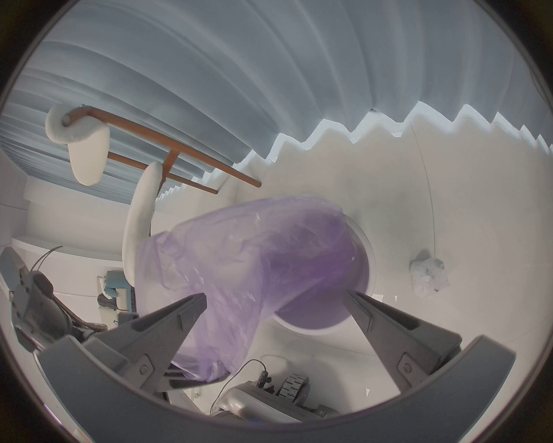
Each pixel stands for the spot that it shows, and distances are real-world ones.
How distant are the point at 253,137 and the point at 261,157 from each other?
15.5 cm

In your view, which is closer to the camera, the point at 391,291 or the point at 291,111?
the point at 391,291

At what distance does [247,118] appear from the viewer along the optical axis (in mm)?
488

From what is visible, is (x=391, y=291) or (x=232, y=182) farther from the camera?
(x=232, y=182)

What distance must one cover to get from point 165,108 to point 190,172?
531 millimetres

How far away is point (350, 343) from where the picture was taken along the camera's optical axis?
13.84 inches

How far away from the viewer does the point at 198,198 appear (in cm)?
99.5

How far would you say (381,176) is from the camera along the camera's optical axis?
15.49 inches

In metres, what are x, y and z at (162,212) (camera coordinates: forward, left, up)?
(1.503, 1.336, 0.124)

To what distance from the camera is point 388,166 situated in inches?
15.04

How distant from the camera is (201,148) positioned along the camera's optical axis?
2.054 feet

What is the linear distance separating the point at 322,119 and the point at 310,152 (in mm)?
146

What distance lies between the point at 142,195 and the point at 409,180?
29.21 inches

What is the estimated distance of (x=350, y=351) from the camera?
0.34 meters

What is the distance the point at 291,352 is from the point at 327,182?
0.63m

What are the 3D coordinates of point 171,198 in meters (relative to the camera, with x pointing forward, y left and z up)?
(1.363, 1.089, 0.252)

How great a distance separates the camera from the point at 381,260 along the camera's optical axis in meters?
0.36

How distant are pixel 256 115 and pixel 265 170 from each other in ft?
0.80

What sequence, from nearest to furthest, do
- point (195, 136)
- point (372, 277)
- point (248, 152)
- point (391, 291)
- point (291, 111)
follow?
point (372, 277) < point (391, 291) < point (291, 111) < point (195, 136) < point (248, 152)

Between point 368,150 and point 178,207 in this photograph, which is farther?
point 178,207

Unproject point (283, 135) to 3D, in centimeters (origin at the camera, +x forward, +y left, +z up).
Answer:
(63.0, -3.7, 40.3)

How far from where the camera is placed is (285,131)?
1.841 ft

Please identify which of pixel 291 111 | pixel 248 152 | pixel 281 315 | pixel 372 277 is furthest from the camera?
pixel 248 152
